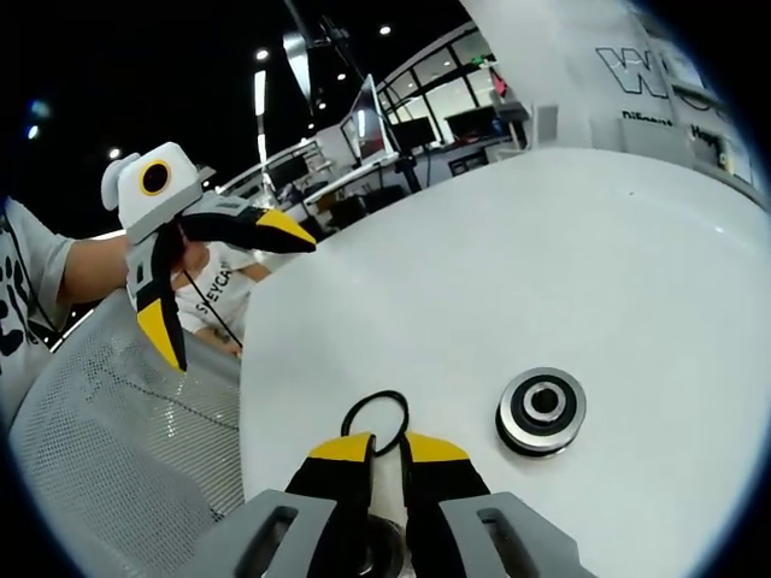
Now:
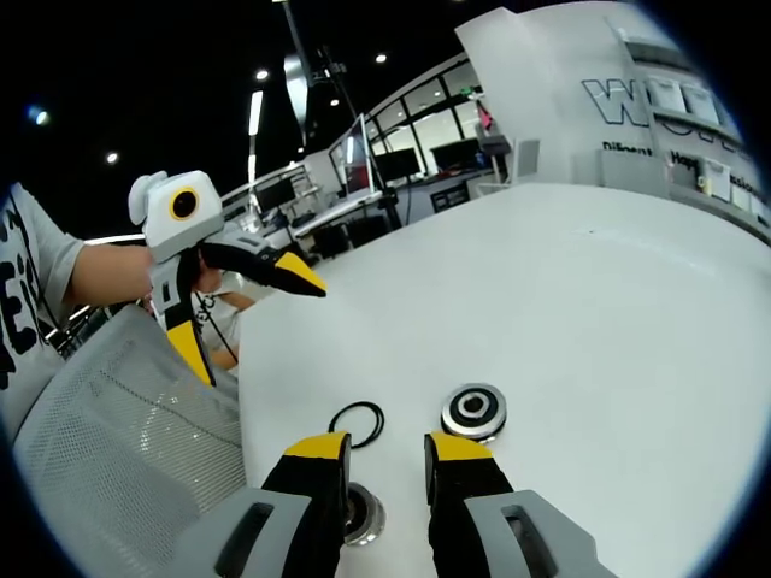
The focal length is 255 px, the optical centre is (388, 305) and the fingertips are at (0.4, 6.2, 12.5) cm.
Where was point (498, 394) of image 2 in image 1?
[575, 385]
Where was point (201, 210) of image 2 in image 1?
[174, 181]
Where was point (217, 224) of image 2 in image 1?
[194, 194]
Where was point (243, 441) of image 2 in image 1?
[241, 430]
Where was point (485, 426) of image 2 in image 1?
[559, 435]
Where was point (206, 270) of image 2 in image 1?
[189, 245]
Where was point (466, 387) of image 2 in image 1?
[532, 374]
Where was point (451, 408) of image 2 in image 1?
[513, 405]
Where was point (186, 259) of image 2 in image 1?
[164, 236]
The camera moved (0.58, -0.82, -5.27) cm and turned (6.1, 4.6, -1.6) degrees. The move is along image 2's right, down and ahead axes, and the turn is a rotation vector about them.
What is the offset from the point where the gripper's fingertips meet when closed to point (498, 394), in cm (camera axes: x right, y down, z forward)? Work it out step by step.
Same point in image 1: (575, 385)
Lens distortion: too large to triangulate
Estimated depth ≈ 14.5 cm
Right of the camera ≈ 7.0 cm
Down from the camera ≈ 5.7 cm
Offset = (right, down, depth) - fingertips = (7.0, 5.7, 14.5) - (0.4, 6.2, 12.5) = (6.6, -0.5, 2.0) cm
Between the fingers? no
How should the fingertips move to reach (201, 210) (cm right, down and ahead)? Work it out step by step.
Same point in image 1: (174, 181)
Lens distortion: too large to triangulate
Estimated depth ≈ 16.3 cm
Right of the camera ≈ -15.8 cm
Down from the camera ≈ -8.1 cm
Offset = (right, down, depth) - fingertips = (-15.8, -8.1, 16.3) - (0.4, 6.2, 12.5) = (-16.2, -14.3, 3.8) cm
Between the fingers? no
